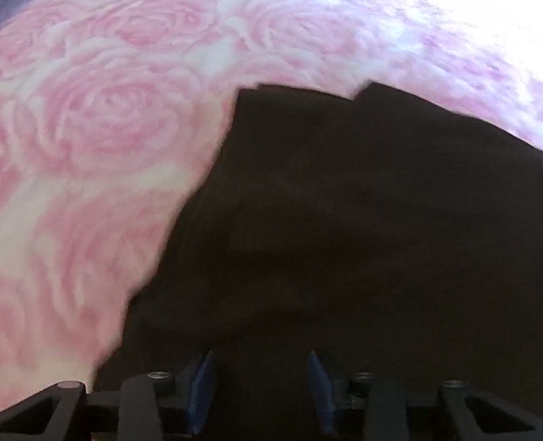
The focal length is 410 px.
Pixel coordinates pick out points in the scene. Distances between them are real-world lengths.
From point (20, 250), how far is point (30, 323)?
44 millimetres

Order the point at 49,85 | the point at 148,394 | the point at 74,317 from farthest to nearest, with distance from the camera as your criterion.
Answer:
the point at 49,85 > the point at 74,317 > the point at 148,394

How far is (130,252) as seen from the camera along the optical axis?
0.206 m

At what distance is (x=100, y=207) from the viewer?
0.218 metres

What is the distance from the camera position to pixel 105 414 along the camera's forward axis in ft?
0.292

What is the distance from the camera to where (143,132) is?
244 mm

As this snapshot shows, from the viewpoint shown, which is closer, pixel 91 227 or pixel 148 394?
pixel 148 394

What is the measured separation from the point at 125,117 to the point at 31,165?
69 millimetres

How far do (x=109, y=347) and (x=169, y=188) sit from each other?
0.093 m

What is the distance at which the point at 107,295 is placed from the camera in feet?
0.637

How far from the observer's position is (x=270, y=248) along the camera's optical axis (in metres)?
0.182

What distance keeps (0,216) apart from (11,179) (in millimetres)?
27

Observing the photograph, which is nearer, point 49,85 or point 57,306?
point 57,306

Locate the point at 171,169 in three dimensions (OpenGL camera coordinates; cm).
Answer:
(-5.7, 3.0, -23.2)

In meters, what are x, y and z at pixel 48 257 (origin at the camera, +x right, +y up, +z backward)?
(-0.123, -0.017, -0.202)

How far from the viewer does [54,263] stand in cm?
20.0

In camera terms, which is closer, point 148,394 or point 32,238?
point 148,394

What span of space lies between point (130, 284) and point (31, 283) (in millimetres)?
60

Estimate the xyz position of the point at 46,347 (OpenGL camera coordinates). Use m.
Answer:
(-0.116, -0.062, -0.180)

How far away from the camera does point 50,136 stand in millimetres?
240

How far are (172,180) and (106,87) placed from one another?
99 millimetres

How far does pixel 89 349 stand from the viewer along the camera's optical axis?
18.1cm

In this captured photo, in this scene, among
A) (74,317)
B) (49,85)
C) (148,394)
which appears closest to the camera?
(148,394)
